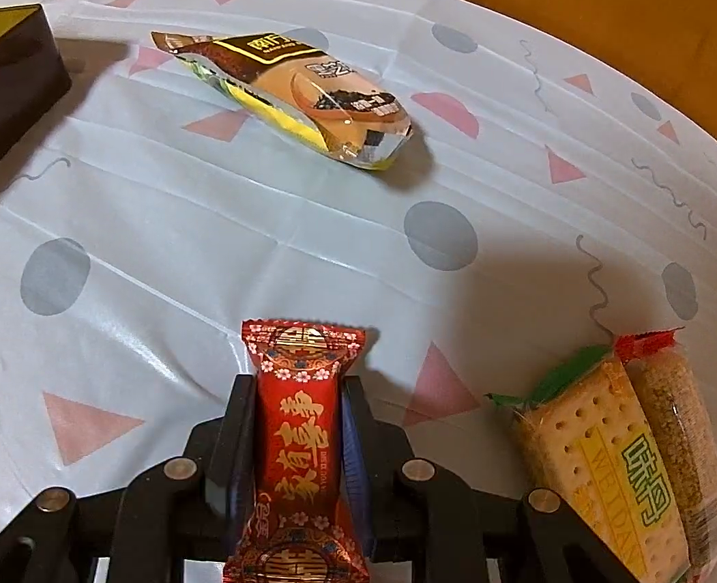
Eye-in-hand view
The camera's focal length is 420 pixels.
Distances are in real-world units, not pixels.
The vector from the spot at pixel [180, 323] to the spot at pixel [9, 174] has a length of 11.9 cm.
From the spot at pixel [540, 497] to the spot at pixel [477, 305] it is 7.8 cm.
Taking depth into account, the spot at pixel [388, 23] and the spot at pixel [211, 380] are 22.8 cm apart.
The spot at pixel [180, 323] sits 12.1 cm from the camera.
The spot at pixel [540, 497] lies at roughly 7.3 cm from the camera.
The estimated depth of the spot at pixel [388, 23] from the camera is 22.2 cm.
